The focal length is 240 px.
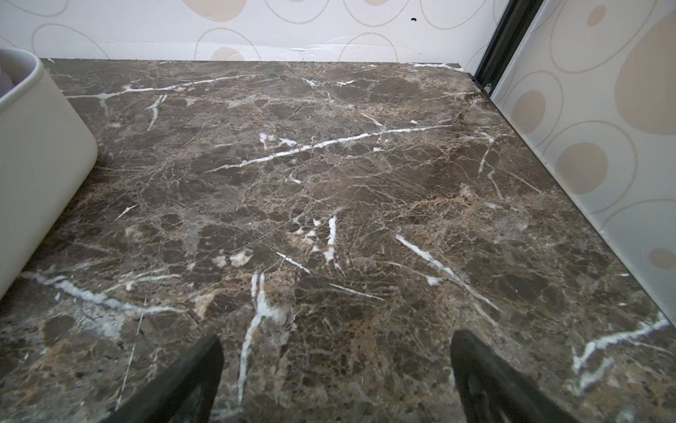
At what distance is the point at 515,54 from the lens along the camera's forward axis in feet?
1.196

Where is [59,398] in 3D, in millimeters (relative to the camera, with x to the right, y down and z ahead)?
(-150, 95, 127)

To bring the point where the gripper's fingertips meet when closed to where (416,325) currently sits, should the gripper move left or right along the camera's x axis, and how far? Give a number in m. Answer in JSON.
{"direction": "right", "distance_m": 0.053}

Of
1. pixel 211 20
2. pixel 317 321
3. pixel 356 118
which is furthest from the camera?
pixel 211 20

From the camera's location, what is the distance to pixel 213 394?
0.089 meters

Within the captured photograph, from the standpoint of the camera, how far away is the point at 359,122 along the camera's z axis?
28.2 centimetres

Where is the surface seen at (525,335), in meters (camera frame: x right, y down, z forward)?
(0.124, 0.078, 0.156)

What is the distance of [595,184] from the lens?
268 millimetres

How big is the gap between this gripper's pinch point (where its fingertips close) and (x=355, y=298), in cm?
7.2

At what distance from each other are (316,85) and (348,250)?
24.1cm

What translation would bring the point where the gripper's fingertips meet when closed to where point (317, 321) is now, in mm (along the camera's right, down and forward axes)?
(-13, 18, 61)

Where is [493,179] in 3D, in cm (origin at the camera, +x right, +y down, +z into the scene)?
(15.6, -2.8, 23.7)

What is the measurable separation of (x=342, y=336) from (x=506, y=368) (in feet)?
0.322

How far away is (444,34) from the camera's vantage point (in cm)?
36.7

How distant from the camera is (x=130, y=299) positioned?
157 millimetres

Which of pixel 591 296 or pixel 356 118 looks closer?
pixel 591 296

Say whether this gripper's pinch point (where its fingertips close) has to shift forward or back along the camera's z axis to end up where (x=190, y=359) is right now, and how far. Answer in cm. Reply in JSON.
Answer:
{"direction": "back", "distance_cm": 1.7}

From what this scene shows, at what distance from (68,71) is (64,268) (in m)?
0.309

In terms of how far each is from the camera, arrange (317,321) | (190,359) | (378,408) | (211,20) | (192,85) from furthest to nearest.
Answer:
(211,20)
(192,85)
(317,321)
(378,408)
(190,359)

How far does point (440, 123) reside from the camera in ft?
0.951

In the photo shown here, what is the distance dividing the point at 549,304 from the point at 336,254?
0.511 feet

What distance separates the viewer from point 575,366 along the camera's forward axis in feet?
0.483

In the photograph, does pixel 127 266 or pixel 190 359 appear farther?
pixel 127 266

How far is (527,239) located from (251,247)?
0.227 metres

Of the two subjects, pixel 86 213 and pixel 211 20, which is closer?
pixel 86 213

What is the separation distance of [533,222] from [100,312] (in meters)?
0.335

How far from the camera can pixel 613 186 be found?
0.828ft
